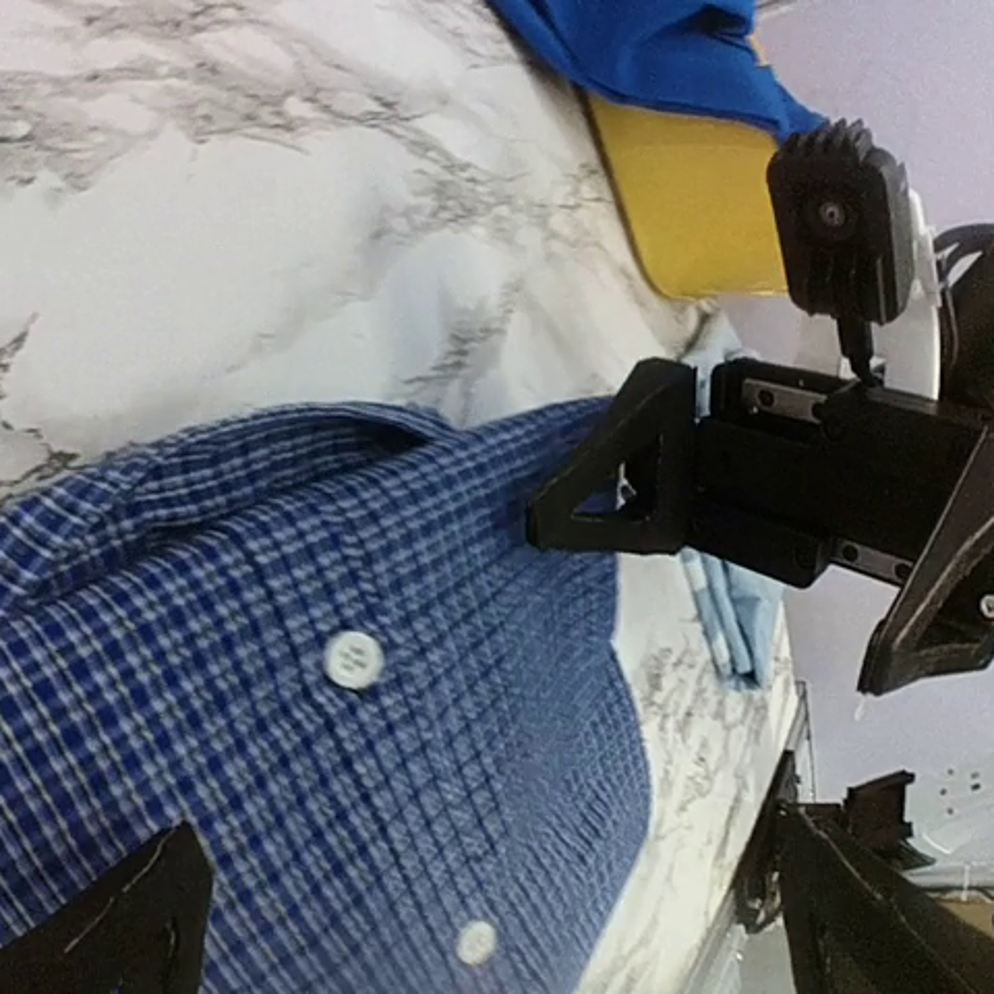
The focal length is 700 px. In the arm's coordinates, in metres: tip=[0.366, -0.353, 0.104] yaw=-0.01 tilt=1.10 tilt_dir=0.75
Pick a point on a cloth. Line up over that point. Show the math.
Cloth: at (678, 56)
Where the gripper would land: (261, 819)
Gap right in the picture ≈ 0.197 m
Gap up in the picture ≈ 0.357 m
Picture right, in the arm's axes = (cos(yaw), sin(yaw)) = (cos(-0.01), sin(-0.01)) = (1.000, -0.010)
Picture up, in the arm's axes = (-sin(yaw), cos(yaw)) = (0.010, 1.000)
Move = gap right · picture right + gap up · picture up = 0.197 · (1.000, -0.010) + 0.357 · (0.010, 1.000) = (0.201, 0.355) m
New position = tip + move = (0.366, -0.353) + (0.201, 0.355) = (0.567, 0.002) m
Distance to move = √(0.201² + 0.355²) = 0.408 m
Already lined up (within 0.02 m)? 0.408 ≥ 0.02, so no
